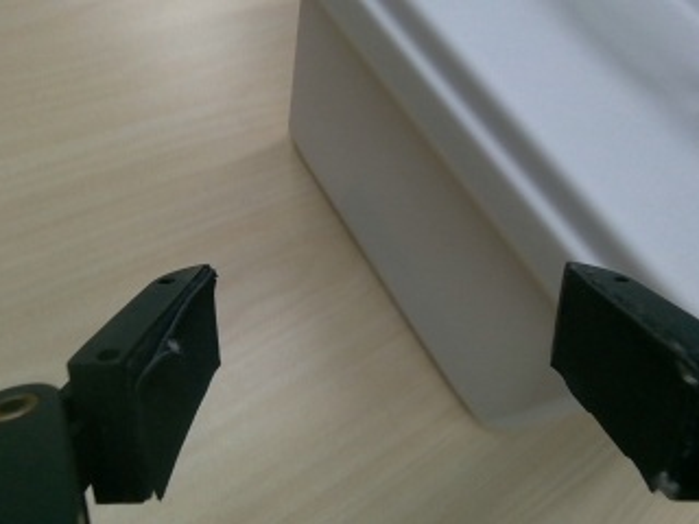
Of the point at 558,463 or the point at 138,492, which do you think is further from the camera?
the point at 558,463

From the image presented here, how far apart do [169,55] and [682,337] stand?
12.58 inches

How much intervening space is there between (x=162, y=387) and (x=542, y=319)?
13.5cm

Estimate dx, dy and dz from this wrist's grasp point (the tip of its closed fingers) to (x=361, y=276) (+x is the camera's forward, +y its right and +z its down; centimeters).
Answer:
(14.8, -0.2, 0.1)

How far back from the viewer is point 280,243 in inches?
10.14

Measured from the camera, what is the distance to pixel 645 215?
13.7 cm

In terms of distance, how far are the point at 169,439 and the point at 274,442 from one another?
0.148 m

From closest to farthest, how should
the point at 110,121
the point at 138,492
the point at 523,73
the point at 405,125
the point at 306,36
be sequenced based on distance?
the point at 138,492 < the point at 523,73 < the point at 405,125 < the point at 306,36 < the point at 110,121

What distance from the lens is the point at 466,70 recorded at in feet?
0.498

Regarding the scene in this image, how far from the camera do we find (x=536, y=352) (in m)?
0.178

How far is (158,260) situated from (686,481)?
0.226 metres

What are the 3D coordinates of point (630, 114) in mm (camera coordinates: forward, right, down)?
(158, 93, -49)

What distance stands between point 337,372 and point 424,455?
57mm

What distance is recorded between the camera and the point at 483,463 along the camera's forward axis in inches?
9.04

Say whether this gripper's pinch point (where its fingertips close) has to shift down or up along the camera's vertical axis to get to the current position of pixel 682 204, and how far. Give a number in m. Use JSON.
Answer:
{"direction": "up", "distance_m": 0.024}

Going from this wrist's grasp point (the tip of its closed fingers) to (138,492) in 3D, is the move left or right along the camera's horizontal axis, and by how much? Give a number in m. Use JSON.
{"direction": "left", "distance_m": 0.038}

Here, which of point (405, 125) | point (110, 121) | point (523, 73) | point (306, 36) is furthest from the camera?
point (110, 121)

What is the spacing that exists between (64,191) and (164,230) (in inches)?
2.21

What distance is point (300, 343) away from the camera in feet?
0.769

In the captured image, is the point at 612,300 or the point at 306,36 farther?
the point at 306,36

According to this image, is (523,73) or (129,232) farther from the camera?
(129,232)

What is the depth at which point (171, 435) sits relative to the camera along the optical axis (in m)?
0.074

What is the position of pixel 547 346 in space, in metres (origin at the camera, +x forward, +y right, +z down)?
(0.171, 0.071, 0.030)

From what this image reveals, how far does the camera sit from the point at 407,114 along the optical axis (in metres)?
0.174

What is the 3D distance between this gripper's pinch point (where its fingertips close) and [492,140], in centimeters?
6.9

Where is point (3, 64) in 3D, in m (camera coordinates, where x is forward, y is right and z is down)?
(0.269, -0.203, -0.116)

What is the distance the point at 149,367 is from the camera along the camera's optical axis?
6.9cm
